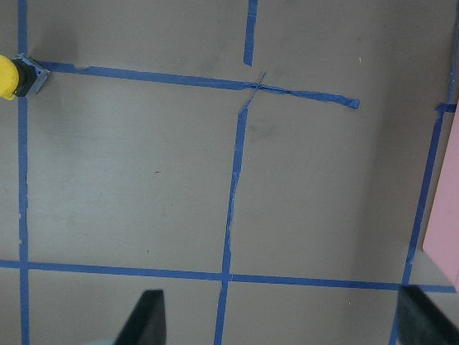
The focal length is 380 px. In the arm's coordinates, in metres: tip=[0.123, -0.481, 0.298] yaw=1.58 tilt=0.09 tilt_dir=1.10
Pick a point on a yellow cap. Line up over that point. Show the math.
Yellow cap: pixel (2, 76)
Going straight down, the gripper lands at: (241, 171)
Gap right in the picture ~ -0.218 m
Gap up in the picture ~ 0.110 m
Picture right, in the arm's axes = (cos(yaw), sin(yaw)) = (cos(1.58), sin(1.58)) = (-0.009, 1.000)
Picture up, in the arm's axes = (-sin(yaw), cos(yaw)) = (-1.000, -0.009)
Move = gap right * picture right + gap up * picture up = -0.218 * (-0.009, 1.000) + 0.110 * (-1.000, -0.009) = (-0.108, -0.219) m
Target = tip + move = (0.123, -0.481) + (-0.108, -0.219) = (0.015, -0.700) m
Distance to move = sqrt((-0.108)**2 + (-0.219)**2) = 0.244 m
Lined up before moving (within 0.02 m)? 0.244 >= 0.02, so no
